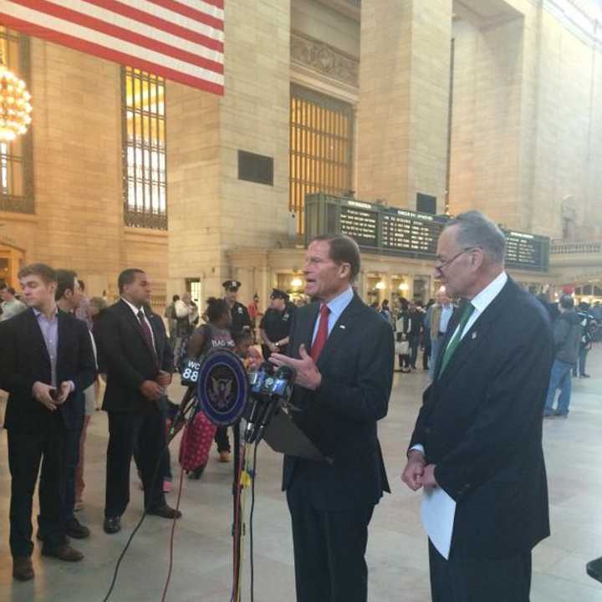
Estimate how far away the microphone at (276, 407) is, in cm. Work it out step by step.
Opposite edges: (273, 365), (277, 452)
Real size across the view ≈ 27.9 cm
Size in the image = √((277 − 273)² + (452 − 365)²) = 87 px
Focal length ≈ 540 px
Distance = focal length × real size / size in the image = 540 × 27.9 / 87 = 173.2 cm
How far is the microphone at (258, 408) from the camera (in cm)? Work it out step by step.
Opposite edges: (262, 365), (255, 441)
Real size across the view ≈ 24.8 cm
Size in the image = √((262 − 255)² + (441 − 365)²) = 76 px
Distance = focal length × real size / size in the image = 540 × 24.8 / 76 = 176.2 cm
